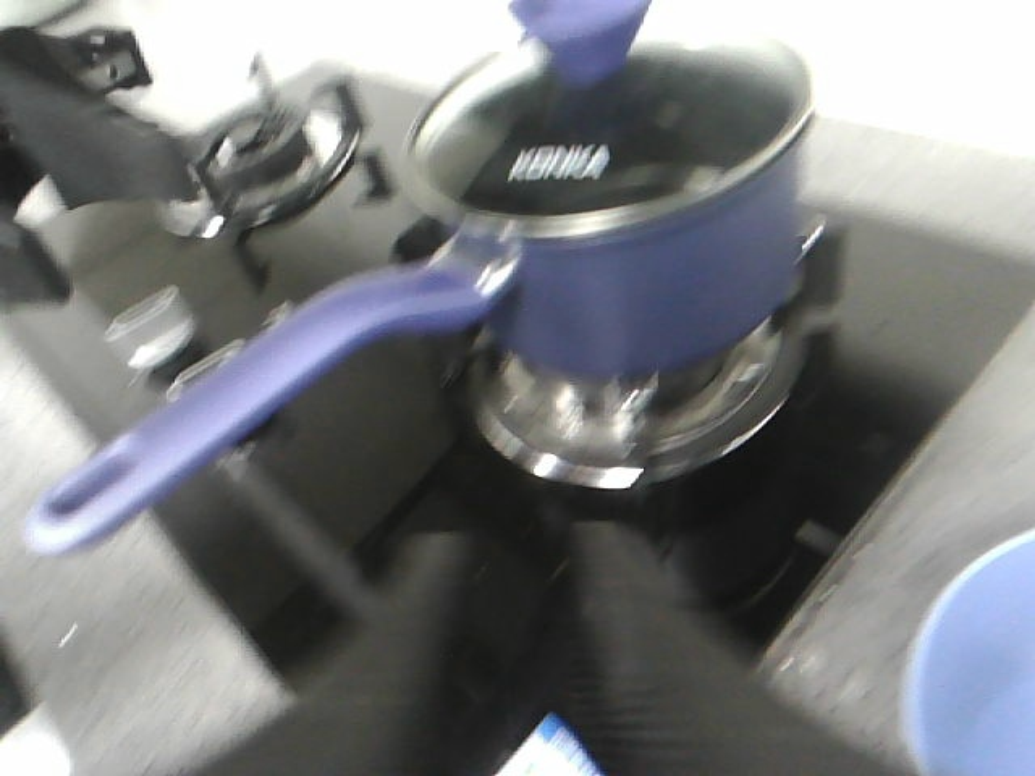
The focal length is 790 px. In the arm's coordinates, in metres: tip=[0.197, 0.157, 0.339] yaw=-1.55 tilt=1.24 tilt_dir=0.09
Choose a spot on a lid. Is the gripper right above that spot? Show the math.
Lid: pixel (534, 152)
Spot straight below the gripper: below the picture
Offset right in the picture: about 0.002 m
Offset up in the picture: about 0.226 m
Picture right, in the arm's axes = (cos(yaw), sin(yaw)) = (cos(-1.55), sin(-1.55)) = (0.021, -1.000)
Picture up, in the arm's axes = (-sin(yaw), cos(yaw)) = (1.000, 0.021)
Move = offset right * picture right + offset up * picture up = 0.002 * (0.021, -1.000) + 0.226 * (1.000, 0.021) = (0.226, 0.003) m
Target = tip + move = (0.197, 0.157) + (0.226, 0.003) = (0.423, 0.160) m
Distance to move = sqrt(0.226^2 + 0.003^2) = 0.226 m
Lined up (within 0.02 m)? 0.226 >= 0.02, so no
